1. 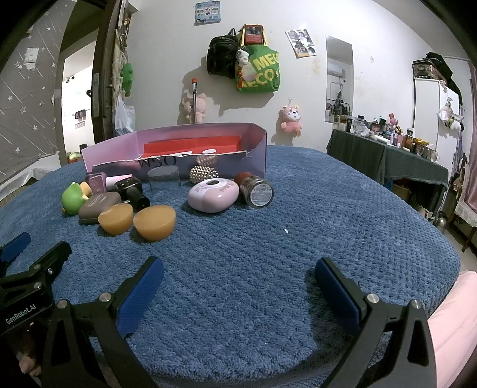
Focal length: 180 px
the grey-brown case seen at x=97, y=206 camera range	6.0 inches.
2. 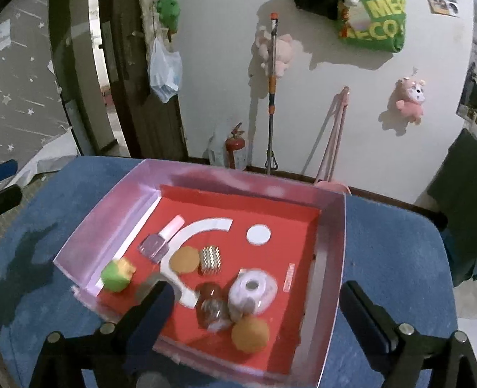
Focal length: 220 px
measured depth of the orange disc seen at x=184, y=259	10.1 inches.
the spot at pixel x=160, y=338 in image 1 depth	2.7 inches.
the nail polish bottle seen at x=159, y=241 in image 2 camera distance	11.0 inches.
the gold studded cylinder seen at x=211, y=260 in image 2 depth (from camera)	9.8 inches.
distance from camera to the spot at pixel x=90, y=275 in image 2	10.0 inches.
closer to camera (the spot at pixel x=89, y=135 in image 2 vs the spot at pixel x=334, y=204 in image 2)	The spot at pixel x=334, y=204 in image 2.
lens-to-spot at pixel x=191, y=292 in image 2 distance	9.4 inches.
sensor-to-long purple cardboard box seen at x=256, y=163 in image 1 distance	9.9 inches.
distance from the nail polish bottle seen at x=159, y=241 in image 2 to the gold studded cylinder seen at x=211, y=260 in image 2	3.3 inches.
